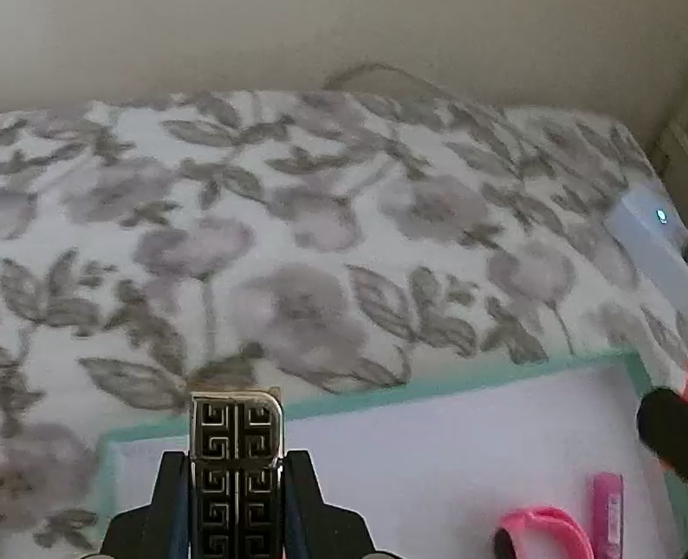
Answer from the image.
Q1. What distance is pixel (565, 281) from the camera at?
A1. 33.3 cm

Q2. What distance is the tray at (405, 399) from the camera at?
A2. 24.9 cm

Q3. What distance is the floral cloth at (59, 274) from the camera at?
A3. 28.4 cm

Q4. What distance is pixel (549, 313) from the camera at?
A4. 31.6 cm

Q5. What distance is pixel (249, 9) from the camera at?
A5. 38.0 cm

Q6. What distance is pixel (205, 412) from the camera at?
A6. 10.7 cm

